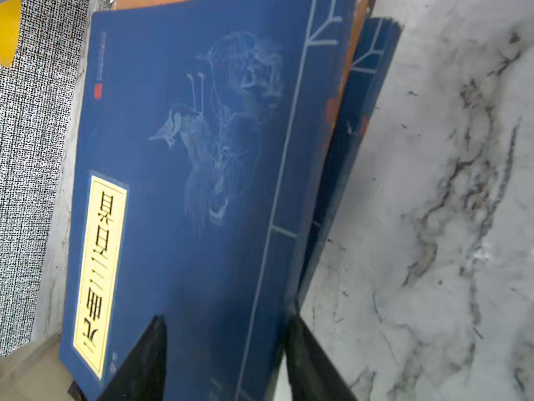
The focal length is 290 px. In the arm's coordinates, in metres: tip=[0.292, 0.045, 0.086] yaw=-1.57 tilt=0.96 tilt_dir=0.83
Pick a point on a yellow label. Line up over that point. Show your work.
Yellow label: at (107, 196)
Going straight down, the gripper lands at: (229, 338)
Offset right in the picture ≈ -0.074 m
Offset up in the picture ≈ 0.044 m
Picture right, in the arm's axes = (cos(yaw), sin(yaw)) = (cos(-1.57), sin(-1.57)) = (0.001, -1.000)
Picture up, in the arm's axes = (-sin(yaw), cos(yaw)) = (1.000, 0.001)
Move = offset right × picture right + offset up × picture up = -0.074 × (0.001, -1.000) + 0.044 × (1.000, 0.001) = (0.044, 0.074) m
Target = tip + move = (0.292, 0.045) + (0.044, 0.074) = (0.336, 0.119) m
Distance to move = √(0.044² + 0.074²) = 0.086 m
Lined up already (within 0.02 m)? 0.086 ≥ 0.02, so no
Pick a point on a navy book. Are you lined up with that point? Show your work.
Navy book: at (215, 76)
Going straight down, the gripper lands at: (229, 338)
Offset right in the picture ≈ 0.002 m
Offset up in the picture ≈ 0.079 m
Picture right, in the arm's axes = (cos(yaw), sin(yaw)) = (cos(-1.57), sin(-1.57)) = (0.001, -1.000)
Picture up, in the arm's axes = (-sin(yaw), cos(yaw)) = (1.000, 0.001)
Move = offset right × picture right + offset up × picture up = 0.002 × (0.001, -1.000) + 0.079 × (1.000, 0.001) = (0.079, -0.002) m
Target = tip + move = (0.292, 0.045) + (0.079, -0.002) = (0.371, 0.043) m
Distance to move = √(0.079² + (-0.002)²) = 0.079 m
Lined up (within 0.02 m)? 0.079 ≥ 0.02, so no
